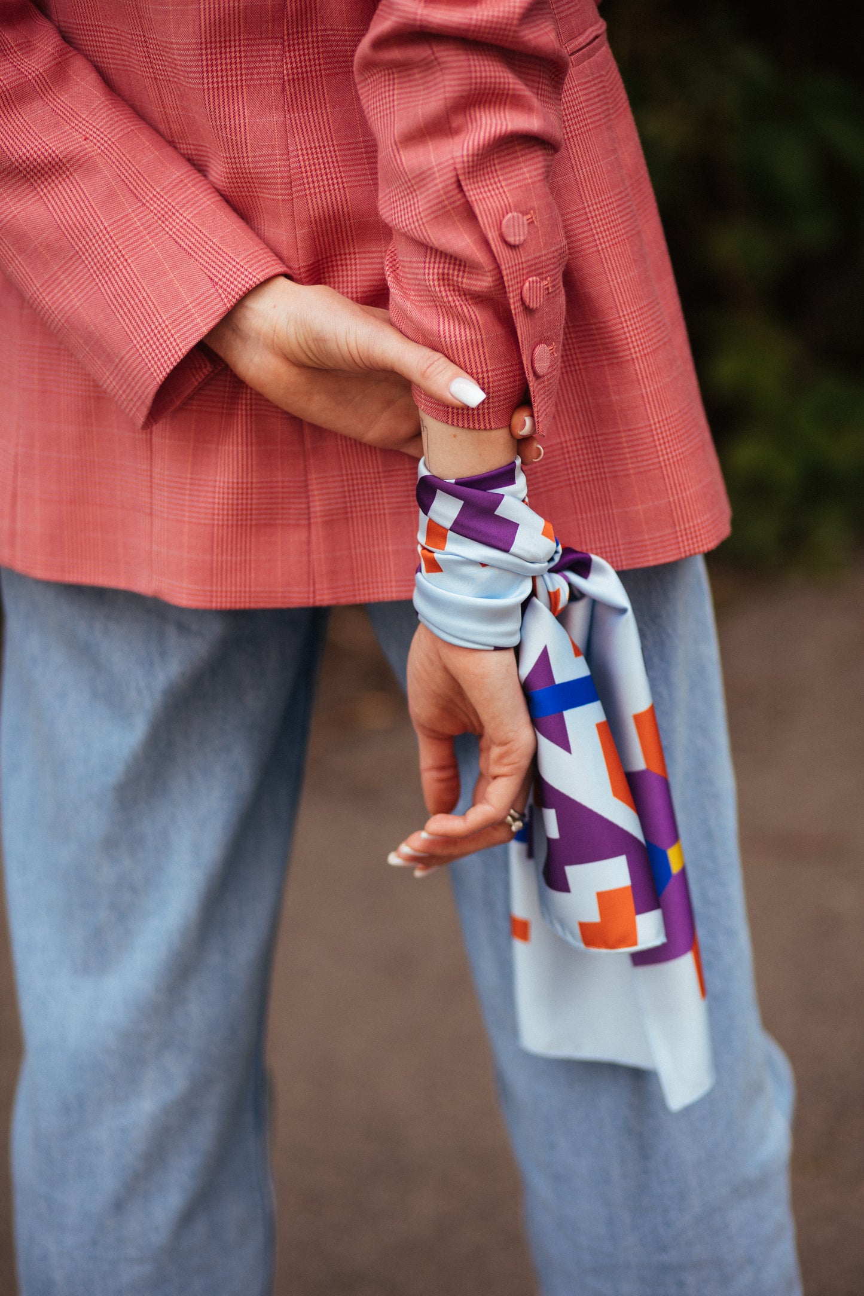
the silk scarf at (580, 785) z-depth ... 1018 mm
